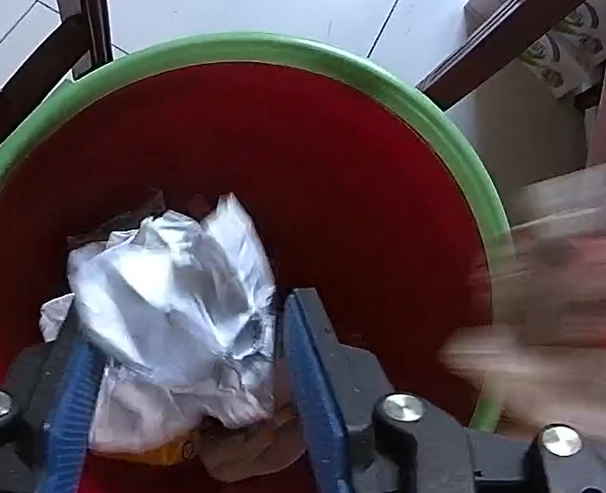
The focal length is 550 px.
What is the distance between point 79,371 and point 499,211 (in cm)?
19.9

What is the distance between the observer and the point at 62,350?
0.09 m

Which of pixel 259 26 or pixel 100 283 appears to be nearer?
pixel 100 283

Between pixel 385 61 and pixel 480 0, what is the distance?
0.984ft

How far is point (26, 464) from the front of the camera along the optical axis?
0.232ft

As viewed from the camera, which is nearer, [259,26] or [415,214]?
[415,214]

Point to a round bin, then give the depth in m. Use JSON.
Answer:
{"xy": [11, 173], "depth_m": 0.196}

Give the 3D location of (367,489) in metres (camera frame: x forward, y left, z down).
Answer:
(0.075, -0.011, 0.036)

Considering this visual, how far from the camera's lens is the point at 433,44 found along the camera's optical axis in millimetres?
1104

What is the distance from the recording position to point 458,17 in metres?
1.14

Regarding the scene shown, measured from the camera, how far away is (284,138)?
0.27 meters

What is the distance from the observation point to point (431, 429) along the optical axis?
0.08 metres

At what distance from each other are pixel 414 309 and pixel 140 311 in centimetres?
20.7

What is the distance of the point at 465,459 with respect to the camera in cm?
7.6

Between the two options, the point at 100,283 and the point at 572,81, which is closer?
the point at 100,283

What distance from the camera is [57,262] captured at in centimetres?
29.1

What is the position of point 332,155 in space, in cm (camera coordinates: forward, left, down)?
(26.9, -1.5, -4.4)
